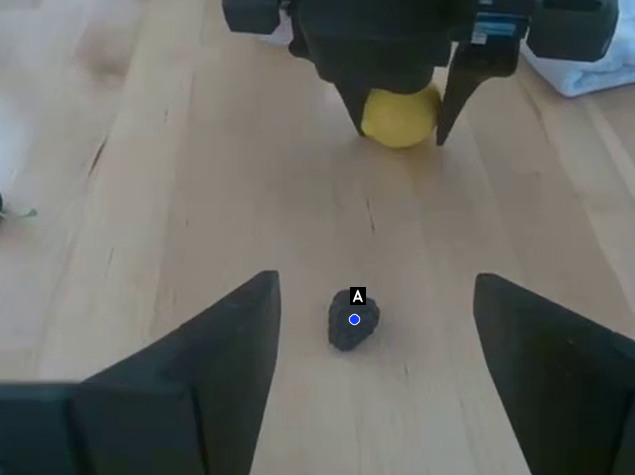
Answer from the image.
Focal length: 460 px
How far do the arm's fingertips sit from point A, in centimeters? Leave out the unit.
10.1
